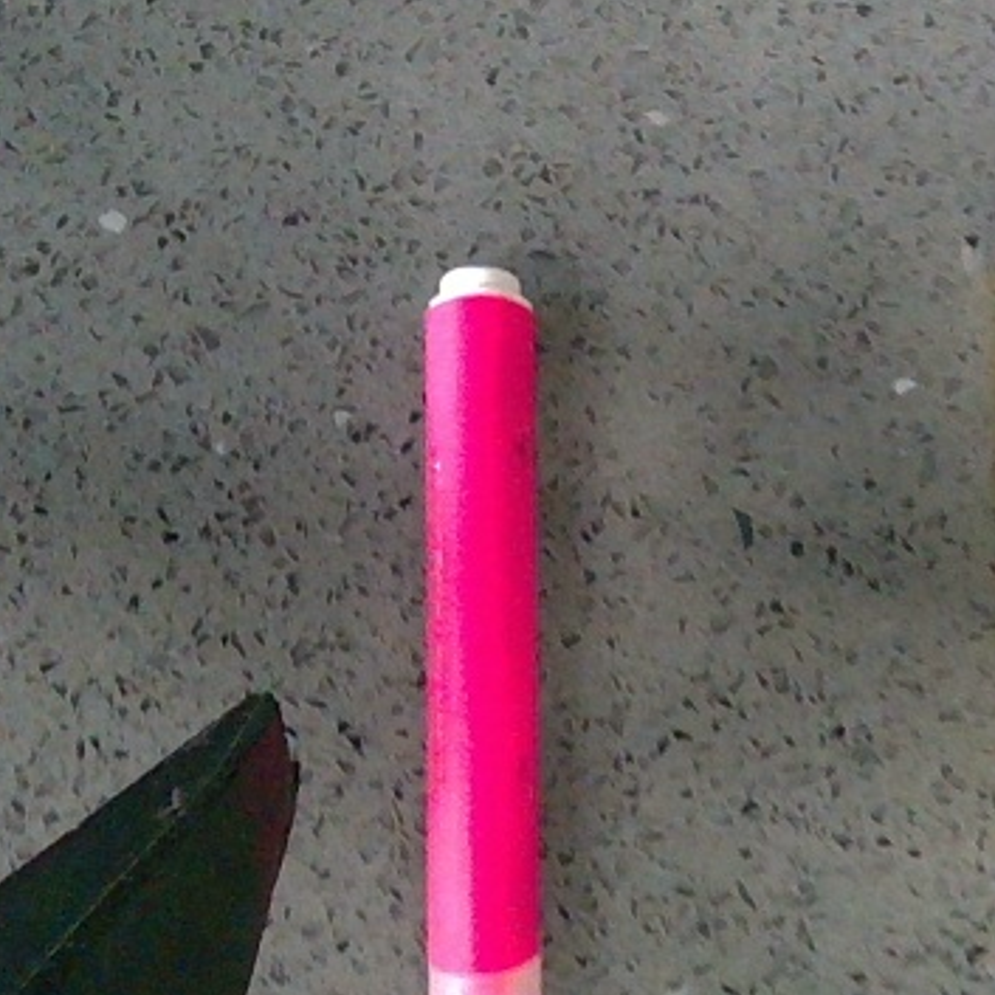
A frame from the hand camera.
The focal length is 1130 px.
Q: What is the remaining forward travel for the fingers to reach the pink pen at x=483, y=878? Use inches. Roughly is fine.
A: Looks like 1 inch.
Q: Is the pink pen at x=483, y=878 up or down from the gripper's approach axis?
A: It's down.
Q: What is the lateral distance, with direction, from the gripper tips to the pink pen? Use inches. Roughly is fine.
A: For the pink pen: 1 inch left.
